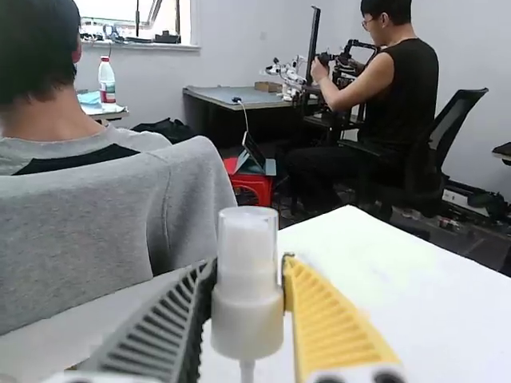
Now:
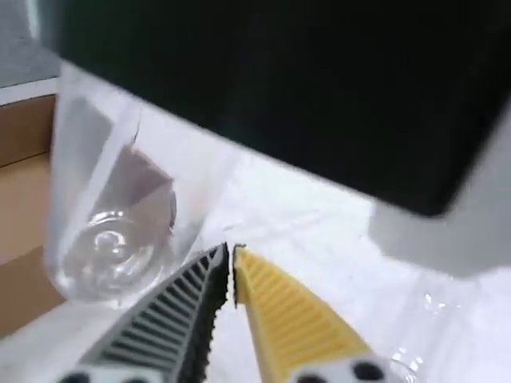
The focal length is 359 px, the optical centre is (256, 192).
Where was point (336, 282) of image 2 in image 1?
out of view
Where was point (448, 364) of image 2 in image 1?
out of view
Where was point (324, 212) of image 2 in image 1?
out of view
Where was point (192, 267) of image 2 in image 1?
on the gripper
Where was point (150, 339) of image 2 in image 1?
on the gripper
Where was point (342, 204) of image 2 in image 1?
out of view
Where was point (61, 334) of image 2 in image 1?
out of view
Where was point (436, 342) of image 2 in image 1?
out of view
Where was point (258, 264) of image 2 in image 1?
moved
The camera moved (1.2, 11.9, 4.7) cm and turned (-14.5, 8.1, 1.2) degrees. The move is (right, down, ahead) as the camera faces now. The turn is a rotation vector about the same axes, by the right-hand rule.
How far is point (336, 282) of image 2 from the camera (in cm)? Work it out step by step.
Same point in image 1: out of view, so can't triangulate
Depth ≈ 26.4 cm
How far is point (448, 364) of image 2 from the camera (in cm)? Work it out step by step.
Same point in image 1: out of view, so can't triangulate
Depth ≈ 22.4 cm
